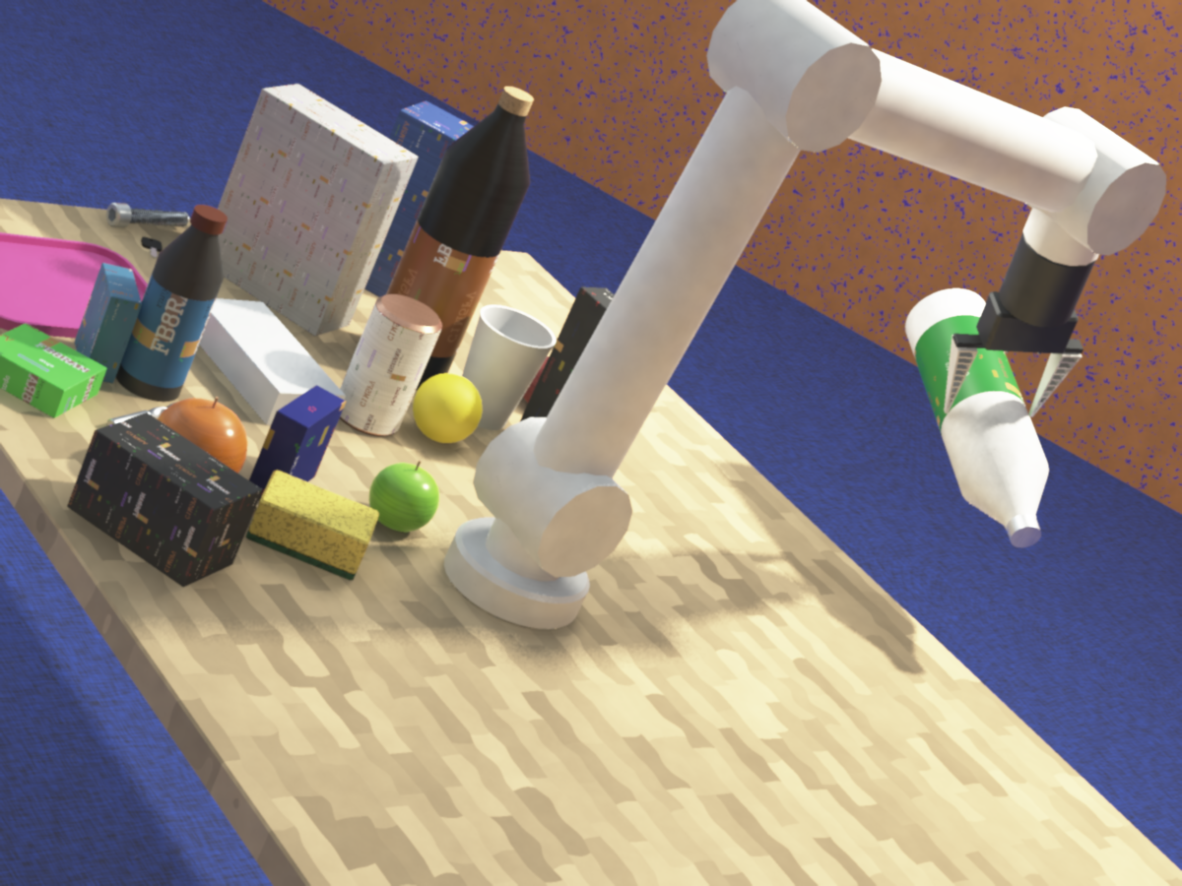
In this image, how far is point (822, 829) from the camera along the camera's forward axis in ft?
6.079

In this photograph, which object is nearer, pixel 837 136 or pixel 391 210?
pixel 837 136

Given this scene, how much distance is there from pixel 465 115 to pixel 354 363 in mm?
3494

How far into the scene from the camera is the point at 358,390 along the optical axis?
2118 millimetres

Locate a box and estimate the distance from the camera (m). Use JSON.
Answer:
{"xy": [298, 437], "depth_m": 1.920}

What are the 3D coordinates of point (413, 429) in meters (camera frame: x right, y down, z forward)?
(-0.171, -0.013, 2.185)

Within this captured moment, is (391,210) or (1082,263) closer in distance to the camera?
(1082,263)

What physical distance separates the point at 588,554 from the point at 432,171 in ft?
1.949

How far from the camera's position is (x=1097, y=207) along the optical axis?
6.592 feet

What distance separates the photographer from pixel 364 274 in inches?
90.45

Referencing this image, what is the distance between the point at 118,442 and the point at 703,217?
0.497 metres

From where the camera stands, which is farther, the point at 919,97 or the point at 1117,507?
the point at 1117,507

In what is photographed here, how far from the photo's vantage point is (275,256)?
2.278m

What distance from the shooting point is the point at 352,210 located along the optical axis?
222.6cm

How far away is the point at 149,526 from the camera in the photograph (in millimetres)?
1778

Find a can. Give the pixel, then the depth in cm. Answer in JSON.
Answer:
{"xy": [388, 364], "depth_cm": 210.1}

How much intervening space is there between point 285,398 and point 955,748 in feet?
2.261

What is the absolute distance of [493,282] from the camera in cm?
260.2

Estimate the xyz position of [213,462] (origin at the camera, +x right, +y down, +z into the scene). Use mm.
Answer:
(-301, 15, 1811)
